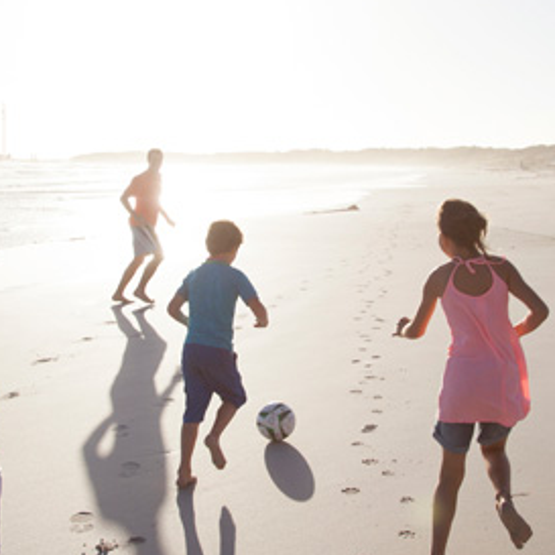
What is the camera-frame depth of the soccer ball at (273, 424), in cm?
502.7
